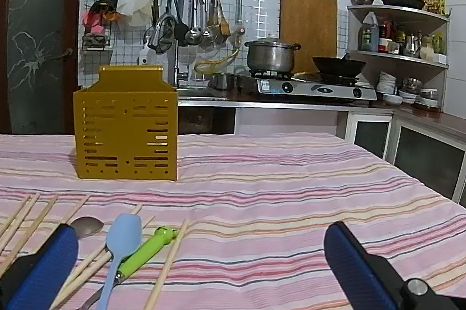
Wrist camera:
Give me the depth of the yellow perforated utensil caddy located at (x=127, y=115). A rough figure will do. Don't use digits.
forty-one centimetres
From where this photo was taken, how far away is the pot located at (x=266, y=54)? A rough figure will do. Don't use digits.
one hundred thirty-eight centimetres
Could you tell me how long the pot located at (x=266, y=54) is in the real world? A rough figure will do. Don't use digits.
twenty-three centimetres
